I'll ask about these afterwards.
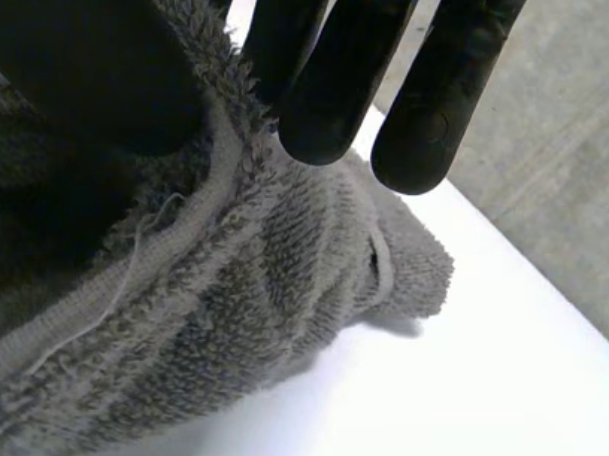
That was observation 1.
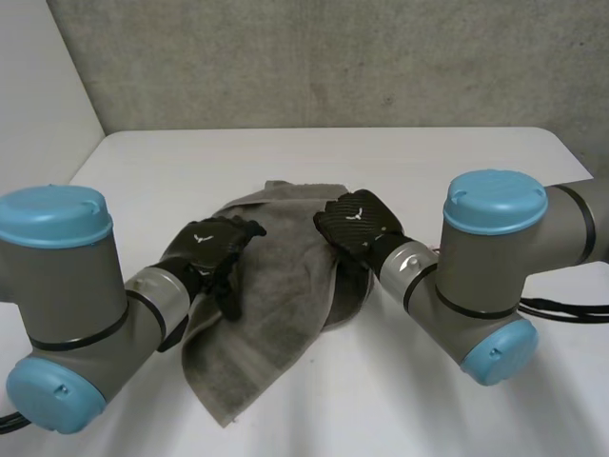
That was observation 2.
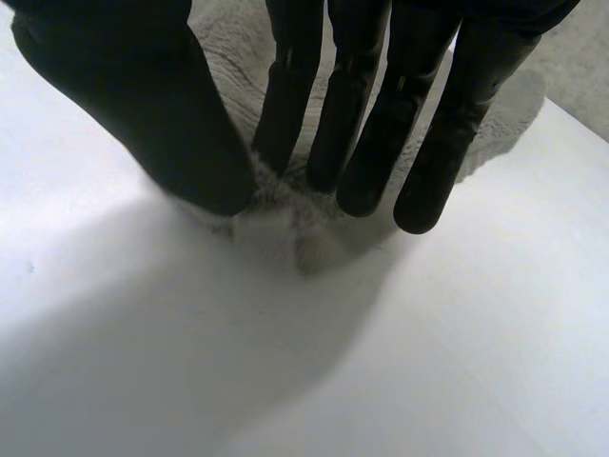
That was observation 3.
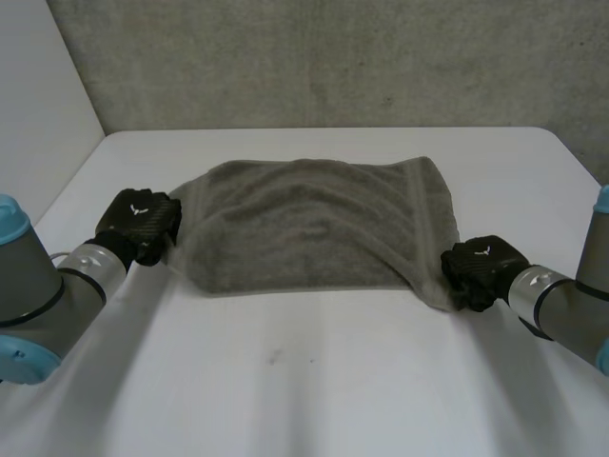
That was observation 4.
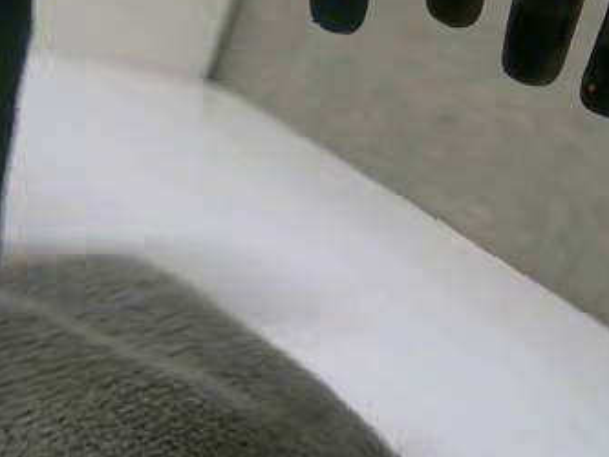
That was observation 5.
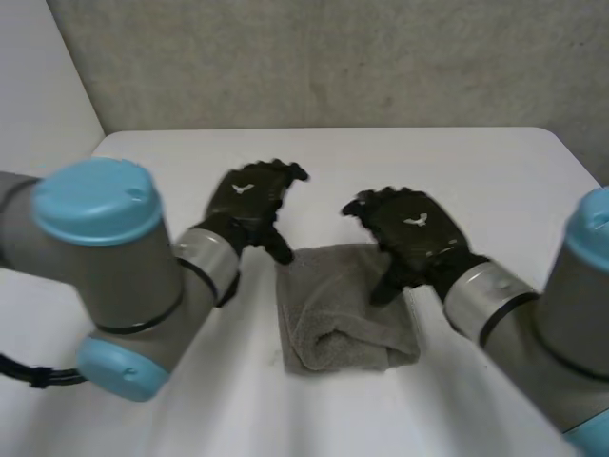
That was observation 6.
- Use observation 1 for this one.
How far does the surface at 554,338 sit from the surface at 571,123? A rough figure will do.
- 0.22 m
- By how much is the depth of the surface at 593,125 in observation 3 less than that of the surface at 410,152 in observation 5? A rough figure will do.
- 0.34 m
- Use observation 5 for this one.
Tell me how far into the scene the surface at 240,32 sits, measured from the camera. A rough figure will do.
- 0.92 m
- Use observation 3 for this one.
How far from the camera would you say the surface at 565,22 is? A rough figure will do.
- 0.50 m
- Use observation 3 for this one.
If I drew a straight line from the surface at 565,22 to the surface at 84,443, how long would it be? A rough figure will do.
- 0.67 m
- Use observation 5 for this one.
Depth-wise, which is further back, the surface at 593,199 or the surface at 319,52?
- The surface at 319,52
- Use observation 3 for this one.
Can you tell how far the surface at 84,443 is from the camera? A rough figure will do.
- 0.15 m
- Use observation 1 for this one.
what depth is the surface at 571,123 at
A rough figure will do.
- 0.60 m
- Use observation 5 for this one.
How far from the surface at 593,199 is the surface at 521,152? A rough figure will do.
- 0.09 m
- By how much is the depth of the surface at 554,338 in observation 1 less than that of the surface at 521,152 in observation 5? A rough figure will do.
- 0.26 m
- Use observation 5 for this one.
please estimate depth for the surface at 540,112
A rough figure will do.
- 0.75 m
